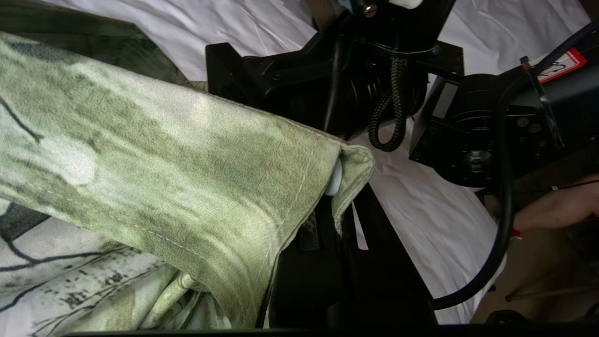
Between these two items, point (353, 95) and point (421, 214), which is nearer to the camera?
point (353, 95)

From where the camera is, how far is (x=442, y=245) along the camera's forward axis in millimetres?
466

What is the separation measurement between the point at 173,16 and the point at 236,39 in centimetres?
9.7

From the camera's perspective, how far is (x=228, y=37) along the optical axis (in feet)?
1.569

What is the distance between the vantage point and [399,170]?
503 millimetres

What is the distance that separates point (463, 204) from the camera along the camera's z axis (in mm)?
535

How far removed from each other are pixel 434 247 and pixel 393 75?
0.367 metres

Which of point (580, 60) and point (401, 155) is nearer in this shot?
point (580, 60)

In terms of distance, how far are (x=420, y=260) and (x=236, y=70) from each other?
1.281 feet

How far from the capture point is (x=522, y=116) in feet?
0.559

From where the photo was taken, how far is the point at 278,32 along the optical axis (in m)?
0.539

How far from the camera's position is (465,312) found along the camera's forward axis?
0.448 m

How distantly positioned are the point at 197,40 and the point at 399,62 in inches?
14.84

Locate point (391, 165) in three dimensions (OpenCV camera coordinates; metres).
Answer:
(0.154, -0.009, 0.500)

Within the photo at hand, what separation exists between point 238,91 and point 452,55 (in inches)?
5.20

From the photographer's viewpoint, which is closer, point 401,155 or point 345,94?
point 345,94

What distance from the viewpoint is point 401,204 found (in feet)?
1.532

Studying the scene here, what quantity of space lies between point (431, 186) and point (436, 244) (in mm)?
105

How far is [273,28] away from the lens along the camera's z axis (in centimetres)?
53.6

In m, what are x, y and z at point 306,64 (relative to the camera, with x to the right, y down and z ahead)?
(0.004, -0.055, 0.156)

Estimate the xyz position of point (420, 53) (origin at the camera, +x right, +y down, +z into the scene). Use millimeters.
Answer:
(67, -65, 166)
